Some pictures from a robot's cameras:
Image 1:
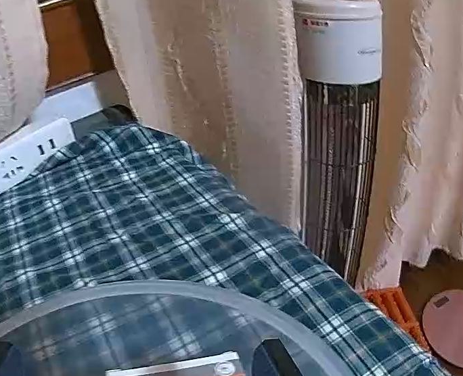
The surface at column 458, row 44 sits 0.770 metres from the camera.
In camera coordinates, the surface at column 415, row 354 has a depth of 0.200 metres.
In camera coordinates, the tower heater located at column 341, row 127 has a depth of 0.547 metres.
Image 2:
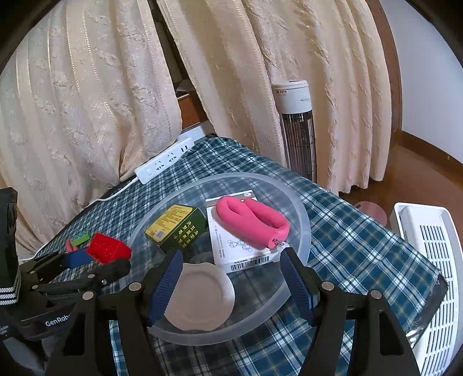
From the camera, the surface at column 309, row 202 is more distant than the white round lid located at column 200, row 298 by 0.075 metres.
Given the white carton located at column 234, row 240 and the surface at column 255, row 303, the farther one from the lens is the white carton located at column 234, row 240.
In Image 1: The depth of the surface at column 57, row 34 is 0.451 metres.
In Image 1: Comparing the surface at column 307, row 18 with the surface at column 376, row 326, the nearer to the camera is the surface at column 376, row 326.
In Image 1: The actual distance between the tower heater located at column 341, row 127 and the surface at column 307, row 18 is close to 0.159 metres.
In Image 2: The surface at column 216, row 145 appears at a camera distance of 0.466 metres.
